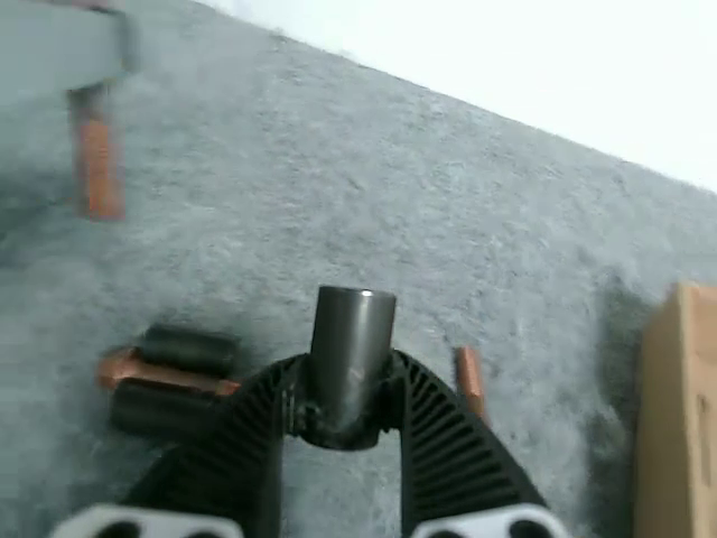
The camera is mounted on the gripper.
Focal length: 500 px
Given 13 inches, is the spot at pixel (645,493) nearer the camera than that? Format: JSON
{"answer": true}
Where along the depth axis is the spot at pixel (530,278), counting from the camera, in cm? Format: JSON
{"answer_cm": 29.2}
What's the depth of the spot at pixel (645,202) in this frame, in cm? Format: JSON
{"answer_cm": 37.5}
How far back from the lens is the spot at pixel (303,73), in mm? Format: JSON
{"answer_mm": 406}
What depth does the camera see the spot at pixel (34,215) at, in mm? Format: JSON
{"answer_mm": 250}
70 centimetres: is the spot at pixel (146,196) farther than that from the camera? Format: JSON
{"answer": false}
